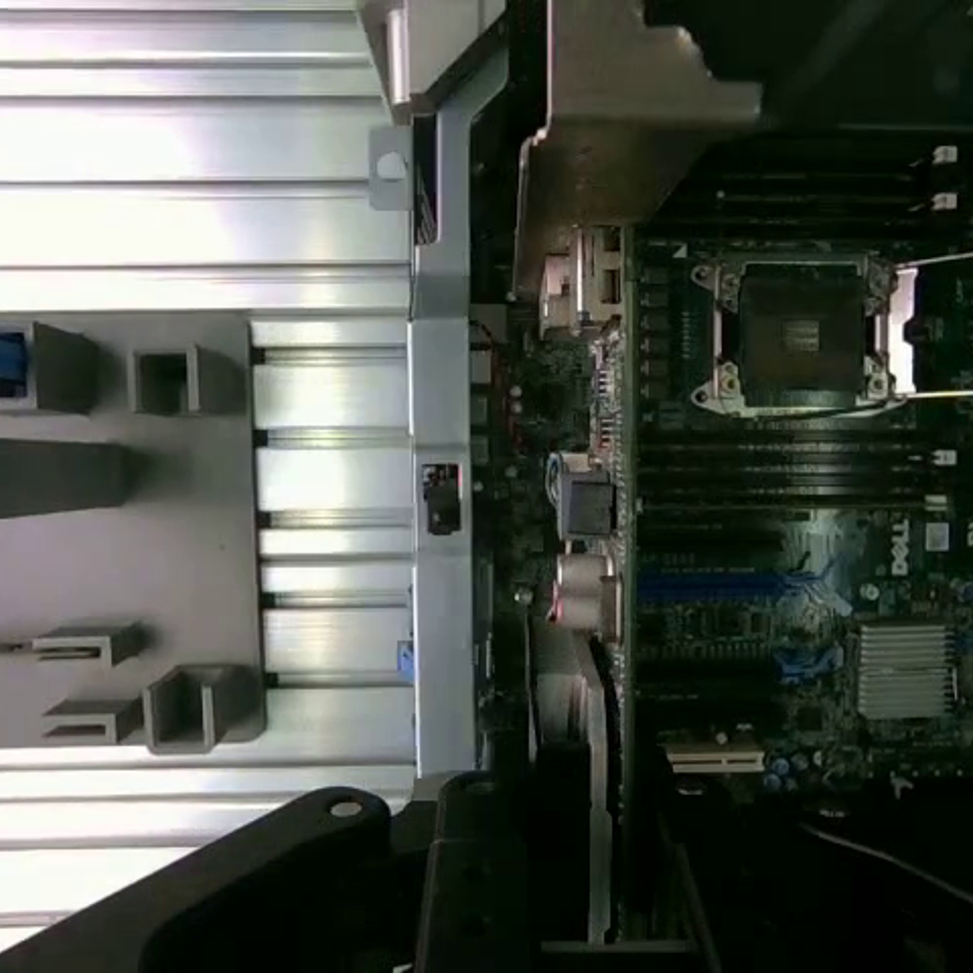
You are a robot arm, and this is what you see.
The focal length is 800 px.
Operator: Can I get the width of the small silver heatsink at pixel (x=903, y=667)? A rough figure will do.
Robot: about 2 inches
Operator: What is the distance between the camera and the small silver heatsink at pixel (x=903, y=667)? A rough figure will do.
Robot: about 15 inches
